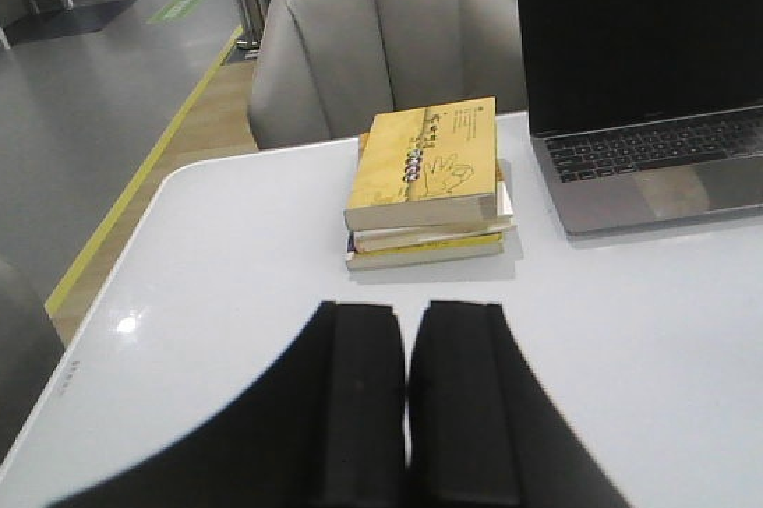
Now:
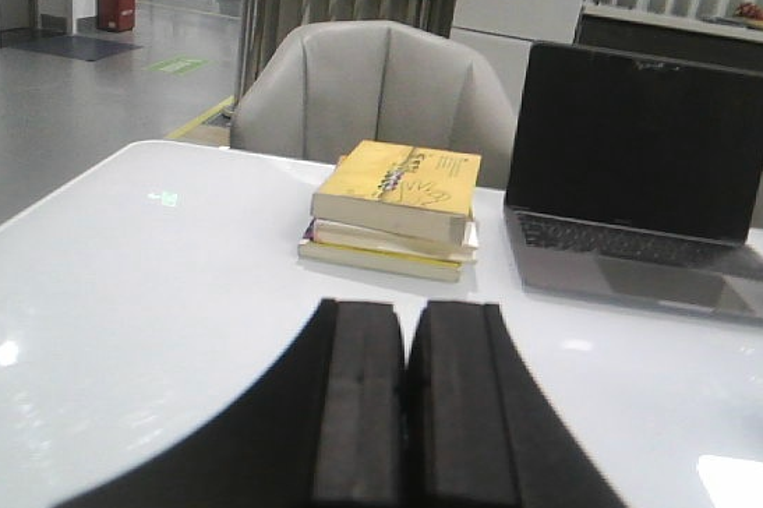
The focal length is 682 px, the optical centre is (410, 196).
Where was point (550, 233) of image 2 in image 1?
[582, 158]
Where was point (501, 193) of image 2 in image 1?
[524, 115]
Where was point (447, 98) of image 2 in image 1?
[447, 13]
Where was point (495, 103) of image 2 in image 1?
[496, 3]
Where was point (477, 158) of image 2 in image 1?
[491, 101]
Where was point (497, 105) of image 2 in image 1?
[497, 3]
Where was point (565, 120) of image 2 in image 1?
[569, 34]
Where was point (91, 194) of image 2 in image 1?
[148, 256]
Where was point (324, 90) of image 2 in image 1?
[324, 47]
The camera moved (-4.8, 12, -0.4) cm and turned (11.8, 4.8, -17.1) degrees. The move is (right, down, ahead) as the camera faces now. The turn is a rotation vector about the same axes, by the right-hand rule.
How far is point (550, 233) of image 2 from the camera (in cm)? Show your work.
Same point in image 1: (582, 158)
Lens distortion: small
Without the rotation = (582, 158) rotated by (-11.8, -4.8, 17.1) degrees = (508, 341)
Disparity in y = 341 - 233 = 108 px
Pixels from centre = 341 - 196 = 145 px
Depth = (focal length * move down - pixels from centre * move ahead) / disparity = (682 * 12 - 145 * (-0.4)) / 108 = (8184 - (-58)) / 108 = 8242 / 108 = 76.3 cm
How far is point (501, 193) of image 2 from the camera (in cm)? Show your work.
Same point in image 1: (524, 115)
Lens distortion: small
Without the rotation = (524, 115) rotated by (-11.8, -4.8, 17.1) degrees = (464, 282)
Disparity in y = 282 - 193 = 89 px
Pixels from centre = 282 - 196 = 86 px
Depth = (focal length * move down - pixels from centre * move ahead) / disparity = (682 * 12 - 86 * (-0.4)) / 89 = (8184 - (-34.4)) / 89 = 8218.4 / 89 = 92.3 cm
